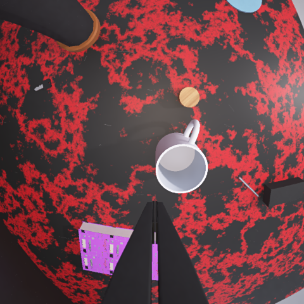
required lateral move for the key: left
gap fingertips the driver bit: 34.4 centimeters
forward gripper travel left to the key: 25.1 centimeters
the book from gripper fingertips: 35.6 centimeters
